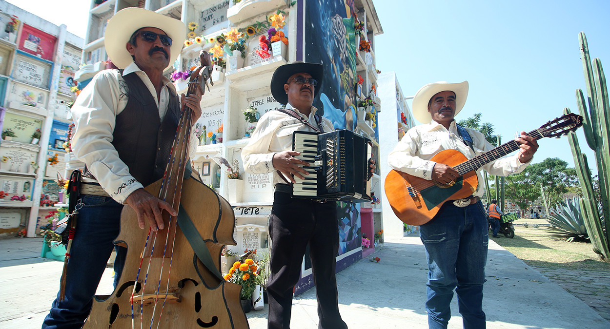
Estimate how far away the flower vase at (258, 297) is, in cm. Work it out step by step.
Endpoints: (256, 284), (258, 310)
Real size ≈ 32.8 cm
Size in pixels = sqrt((258 - 256)^2 + (310 - 284)^2) = 26 px
Focal length ≈ 280 px
Depth = focal length * real size / size in pixels = 280 * 32.8 / 26 = 353.2 cm
